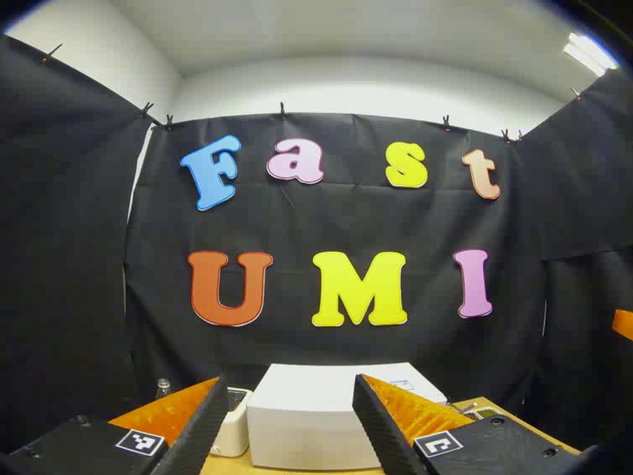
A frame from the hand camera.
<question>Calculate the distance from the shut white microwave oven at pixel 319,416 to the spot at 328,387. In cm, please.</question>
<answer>Approximately 11.8 cm</answer>
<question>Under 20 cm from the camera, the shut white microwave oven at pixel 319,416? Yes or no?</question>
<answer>No</answer>
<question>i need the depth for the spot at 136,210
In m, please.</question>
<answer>Approximately 0.899 m</answer>
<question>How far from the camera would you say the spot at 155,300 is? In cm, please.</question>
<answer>Approximately 82.0 cm</answer>
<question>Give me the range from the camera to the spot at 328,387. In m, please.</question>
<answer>Approximately 0.508 m</answer>
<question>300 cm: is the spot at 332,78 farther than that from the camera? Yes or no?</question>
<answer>No</answer>
